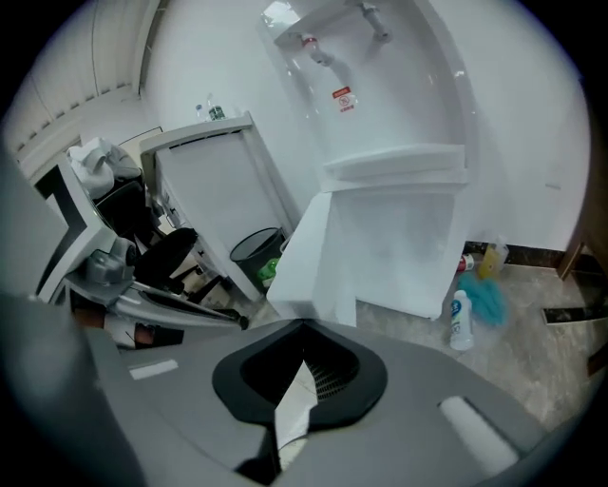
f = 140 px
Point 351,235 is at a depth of 32.6 cm.
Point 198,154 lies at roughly 43.2 cm from the camera.
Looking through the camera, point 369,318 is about 40.9 cm away.
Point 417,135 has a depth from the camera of 15.5 cm.
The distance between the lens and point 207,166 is 47.2 cm.
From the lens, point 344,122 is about 20.7 cm away.
